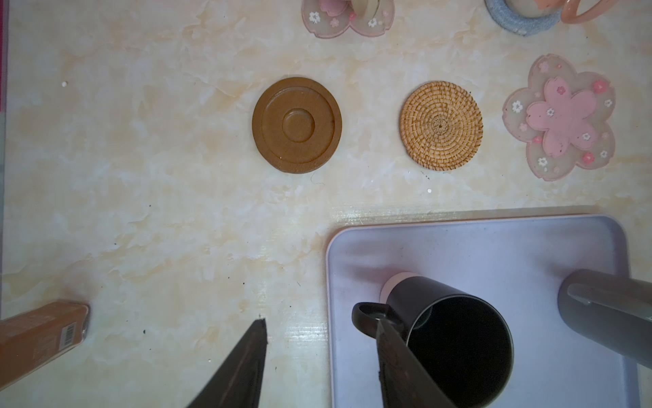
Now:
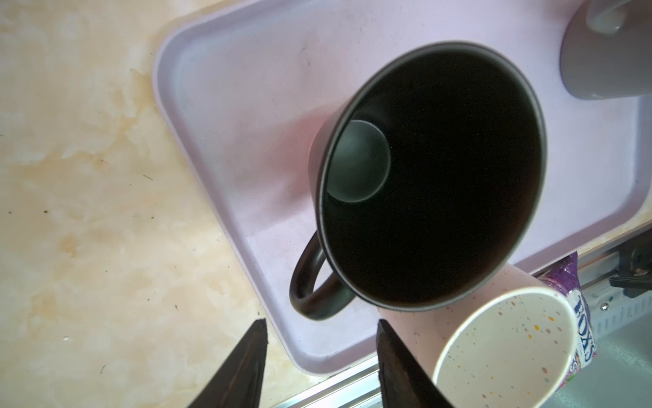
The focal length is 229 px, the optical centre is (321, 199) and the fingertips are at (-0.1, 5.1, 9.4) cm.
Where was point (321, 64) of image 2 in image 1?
[408, 258]
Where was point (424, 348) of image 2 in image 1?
out of view
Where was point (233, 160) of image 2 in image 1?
[345, 291]
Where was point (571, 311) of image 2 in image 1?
out of view
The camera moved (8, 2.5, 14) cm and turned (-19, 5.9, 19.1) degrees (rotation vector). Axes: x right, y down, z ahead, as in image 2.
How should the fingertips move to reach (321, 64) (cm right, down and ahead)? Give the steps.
In image 1: (408, 258)
Lens distortion: small, but non-square pixels can throw off triangulation
Depth ≈ 15.7 cm
Right of the camera ≈ 0.0 cm
Down from the camera ≈ -8.7 cm
From the fingertips = (right, down, depth) − fingertips = (0.0, -8.7, 15.7) − (-0.1, 5.1, 9.4) = (0.1, -13.8, 6.3) cm
Is that point where the fingertips would close? no
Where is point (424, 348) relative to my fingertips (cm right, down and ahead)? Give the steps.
In image 1: out of view, so can't triangulate
Depth ≈ 11.9 cm
Right of the camera ≈ 5.4 cm
Down from the camera ≈ 7.3 cm
From the fingertips = (right, down, depth) − fingertips = (5.4, 7.3, 11.9) − (-0.1, 5.1, 9.4) = (5.5, 2.2, 2.5) cm
Is that point where the fingertips would close? no
